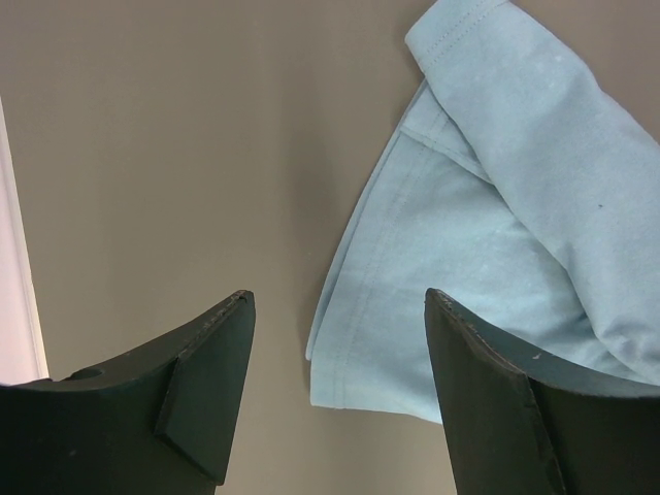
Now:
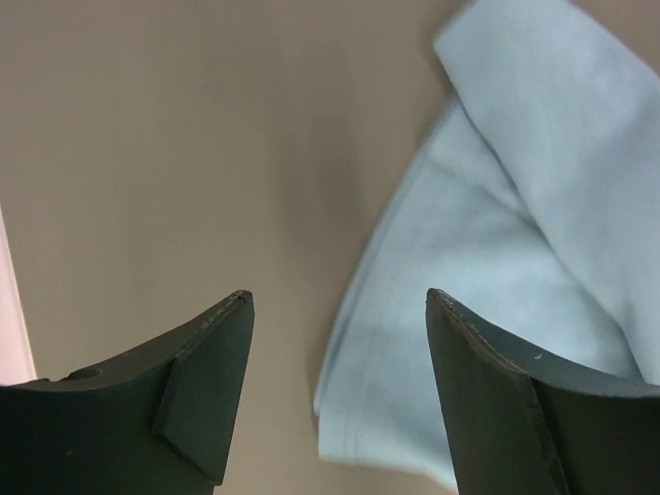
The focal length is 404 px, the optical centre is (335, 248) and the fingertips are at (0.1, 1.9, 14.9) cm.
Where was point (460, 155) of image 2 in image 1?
[429, 129]
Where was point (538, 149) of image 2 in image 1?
[492, 121]
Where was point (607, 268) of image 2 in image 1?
[551, 217]
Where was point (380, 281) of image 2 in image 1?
[363, 242]
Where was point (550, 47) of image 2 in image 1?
[497, 37]
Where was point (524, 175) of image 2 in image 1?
[481, 144]
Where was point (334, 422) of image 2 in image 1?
[324, 372]
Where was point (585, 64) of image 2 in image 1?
[525, 50]
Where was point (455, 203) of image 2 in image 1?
[426, 171]
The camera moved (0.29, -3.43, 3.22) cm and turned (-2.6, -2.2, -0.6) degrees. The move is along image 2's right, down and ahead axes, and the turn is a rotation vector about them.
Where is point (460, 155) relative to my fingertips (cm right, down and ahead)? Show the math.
In image 1: (429, 129)
Lens distortion: small
Corrected for the turn = (429, 129) rotated by (2.6, 2.2, 0.6) degrees = (448, 109)
Disparity in y = 109 - 155 = -46 px
Pixels from centre = 109 - 248 = -139 px
Depth = (focal length * move down - pixels from centre * move ahead) / disparity = (404 * (-3.43) - (-139) * 3.22) / (-46) = (-1385.72 - (-447.58)) / (-46) = -938.14 / (-46) = 20.4 cm
Right of the camera = (x - centre x) * depth / focal length = (460 - 335) * 20.4 / 404 = 6.3 cm
Down from the camera = (y - centre y) * depth / focal length = (155 - 248) * 20.4 / 404 = -4.7 cm
From the fingertips = (right, down, depth) - fingertips = (6.3, -4.7, 20.4) - (0.1, 1.9, 14.9) = (6.2, -6.6, 5.5) cm
Between the fingers? no
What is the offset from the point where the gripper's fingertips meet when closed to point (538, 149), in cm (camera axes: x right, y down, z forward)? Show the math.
In image 1: (492, 121)
Lens distortion: small
Corrected for the turn = (492, 121) rotated by (2.6, 2.2, 0.6) degrees = (514, 100)
Disparity in y = 100 - 149 = -49 px
Pixels from centre = 100 - 248 = -148 px
Depth = (focal length * move down - pixels from centre * move ahead) / disparity = (404 * (-3.43) - (-148) * 3.22) / (-49) = (-1385.72 - (-476.56)) / (-49) = -909.16 / (-49) = 18.6 cm
Right of the camera: about 9.5 cm
Down from the camera: about -4.6 cm
From the fingertips = (right, down, depth) - fingertips = (9.5, -4.6, 18.6) - (0.1, 1.9, 14.9) = (9.4, -6.5, 3.7) cm
Between the fingers? no
